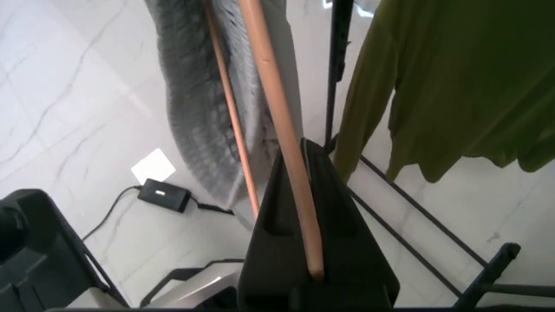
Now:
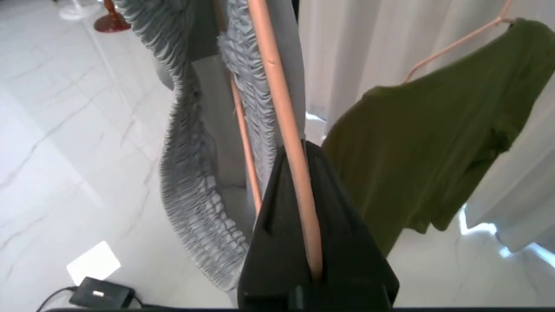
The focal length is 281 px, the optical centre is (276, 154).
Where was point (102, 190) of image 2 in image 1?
[150, 99]
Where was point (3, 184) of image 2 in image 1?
[63, 95]
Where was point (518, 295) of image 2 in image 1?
out of view
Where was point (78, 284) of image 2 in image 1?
[142, 184]
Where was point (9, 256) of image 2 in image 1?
[83, 159]
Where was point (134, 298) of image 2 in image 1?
[191, 198]
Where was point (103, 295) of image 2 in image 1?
[164, 194]
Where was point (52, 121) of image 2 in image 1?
[92, 30]
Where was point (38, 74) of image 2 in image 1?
out of view
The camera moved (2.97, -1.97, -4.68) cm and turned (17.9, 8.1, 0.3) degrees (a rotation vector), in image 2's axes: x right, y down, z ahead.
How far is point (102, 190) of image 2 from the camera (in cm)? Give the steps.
Match in image 1: (150, 99)
Lens distortion: small
Without the rotation = (150, 99) rotated by (-17.9, -8.1, -0.3) degrees = (100, 188)
Disparity in x = 100 − 102 = -2 px, too small to triangulate
Depth ≈ 138.8 cm
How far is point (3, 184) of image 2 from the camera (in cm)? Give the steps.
Match in image 1: (63, 95)
Lens distortion: too large to triangulate
Depth ≈ 137.6 cm
